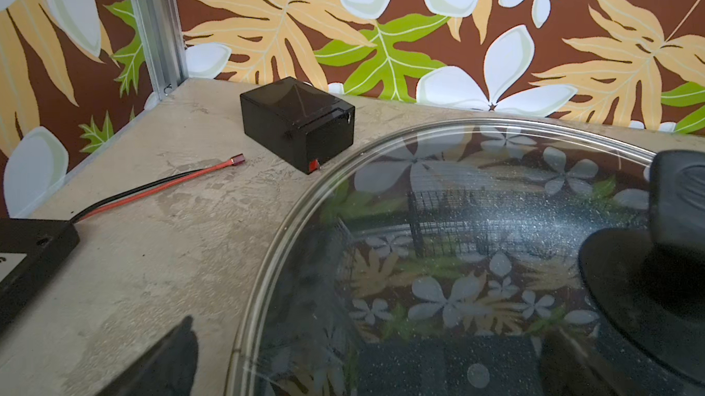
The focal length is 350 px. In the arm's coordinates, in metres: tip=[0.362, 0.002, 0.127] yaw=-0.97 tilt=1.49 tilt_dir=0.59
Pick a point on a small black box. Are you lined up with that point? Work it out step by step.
Small black box: pixel (299, 122)
Spot straight below the gripper: below the image
Offset right in the image ~ -0.061 m
Offset up in the image ~ 0.233 m
Image right, in the arm's axes = (cos(yaw), sin(yaw)) = (cos(-0.97), sin(-0.97)) = (0.565, -0.825)
Image up, in the arm's axes = (-sin(yaw), cos(yaw)) = (0.825, 0.565)
Move = offset right * image right + offset up * image up = -0.061 * (0.565, -0.825) + 0.233 * (0.825, 0.565) = (0.158, 0.182) m
New position = tip + move = (0.362, 0.002) + (0.158, 0.182) = (0.520, 0.184) m
Length of the move = sqrt(0.158**2 + 0.182**2) = 0.241 m
Lined up (within 0.02 m)? 0.241 >= 0.02, so no
